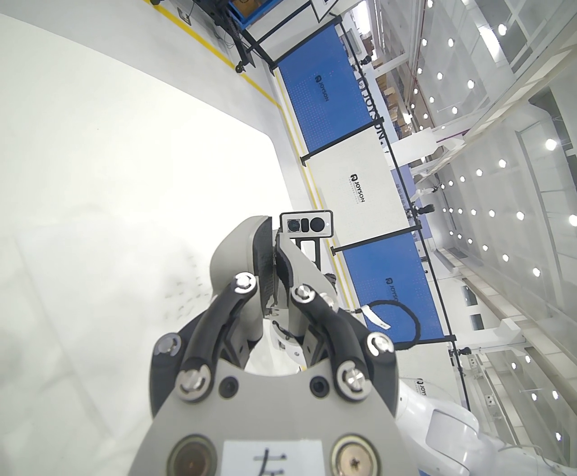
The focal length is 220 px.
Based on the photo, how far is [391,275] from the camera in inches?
106.29

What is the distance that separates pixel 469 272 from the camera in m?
5.605

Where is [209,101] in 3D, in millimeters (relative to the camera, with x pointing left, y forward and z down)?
(538, 1601, -1037)

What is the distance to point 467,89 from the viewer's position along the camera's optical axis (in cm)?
502.5

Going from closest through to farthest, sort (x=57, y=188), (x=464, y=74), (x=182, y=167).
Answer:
(x=57, y=188) → (x=182, y=167) → (x=464, y=74)

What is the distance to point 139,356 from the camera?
0.216m

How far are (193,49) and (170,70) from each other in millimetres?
456

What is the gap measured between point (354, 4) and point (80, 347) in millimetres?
3836

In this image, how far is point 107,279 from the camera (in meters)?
0.208

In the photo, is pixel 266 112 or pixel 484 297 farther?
pixel 484 297

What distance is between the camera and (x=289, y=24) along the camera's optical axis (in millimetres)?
2531

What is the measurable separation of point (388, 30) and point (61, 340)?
926.9cm

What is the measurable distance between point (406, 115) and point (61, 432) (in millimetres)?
8775

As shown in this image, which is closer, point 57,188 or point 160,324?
point 57,188

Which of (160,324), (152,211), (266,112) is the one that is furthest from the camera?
(266,112)

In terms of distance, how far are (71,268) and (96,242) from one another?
3.3 centimetres

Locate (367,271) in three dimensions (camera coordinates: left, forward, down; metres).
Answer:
(-1.152, 2.834, 0.438)

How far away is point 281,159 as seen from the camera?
8.164ft

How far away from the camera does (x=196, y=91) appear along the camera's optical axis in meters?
1.488

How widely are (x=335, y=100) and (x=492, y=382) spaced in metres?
6.770

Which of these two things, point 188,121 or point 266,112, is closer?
point 188,121

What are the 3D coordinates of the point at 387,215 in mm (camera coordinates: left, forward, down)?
(-1314, 2613, -273)

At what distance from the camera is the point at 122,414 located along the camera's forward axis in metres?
0.189
